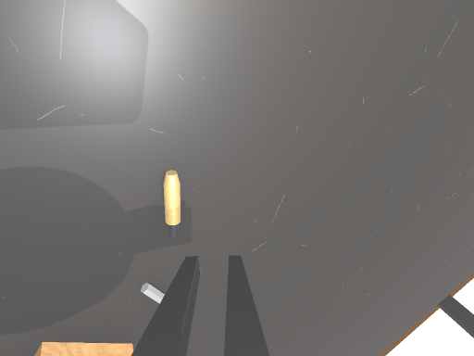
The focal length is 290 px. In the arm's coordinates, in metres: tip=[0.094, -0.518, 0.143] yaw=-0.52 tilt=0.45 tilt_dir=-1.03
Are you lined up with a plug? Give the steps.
Plug: pixel (172, 202)
Spot straight below the gripper: (179, 187)
Gap right in the picture ≈ -0.005 m
Gap up in the picture ≈ -0.007 m
Picture right, in the arm's axes = (cos(yaw), sin(yaw)) = (cos(-0.52), sin(-0.52)) = (0.868, -0.497)
Picture up, in the arm's axes = (-sin(yaw), cos(yaw)) = (0.497, 0.868)
Move = gap right × picture right + gap up × picture up = -0.005 × (0.868, -0.497) + (-0.007) × (0.497, 0.868) = (-0.008, -0.004) m
New position = tip + move = (0.094, -0.518) + (-0.008, -0.004) = (0.086, -0.522) m
Length of the move = √((-0.008)² + (-0.004)²) = 0.009 m
Lined up (within 0.02 m)? 0.009 < 0.02, so yes
